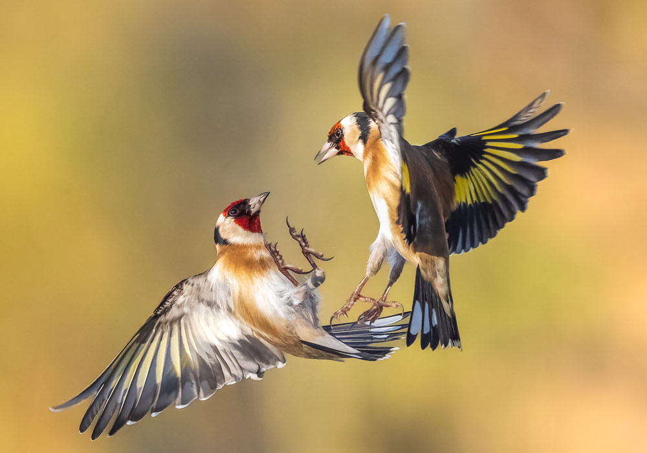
What depth would a depth sensor at the camera report for the goldfinch near column 225, row 329? Answer: 35.8 cm.
Estimate the actual length of the goldfinch near column 225, row 329. Answer: 12.2 cm.
